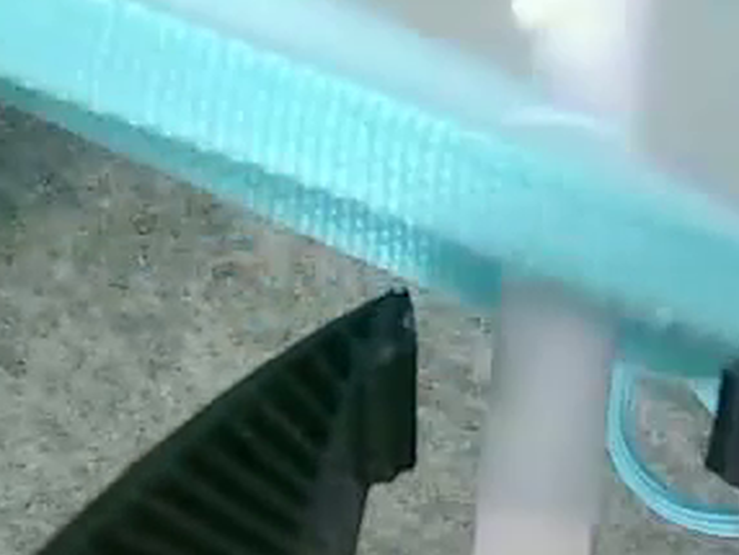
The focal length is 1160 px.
- How long would a straight line from point (x=461, y=507) to point (x=218, y=331) be (inches)? Just the number.
= 2.6
- How long would a straight line from point (x=282, y=323) to point (x=445, y=525) be (inches)? Just the number.
= 2.4
- How long would a straight line from point (x=231, y=318) to point (x=339, y=432) be (inches)? Just the number.
= 5.4
- What distance is point (x=445, y=525) from the camera at (inches)? Just the number.
= 10.4
- Depth reading at point (x=45, y=50) (inches)? Just the number.
= 4.6
- Quick one: depth of point (x=339, y=432) (inches)? Just the number.
= 4.4
- Say the depth of point (x=218, y=331). Answer in inches. Just the number.
= 9.8
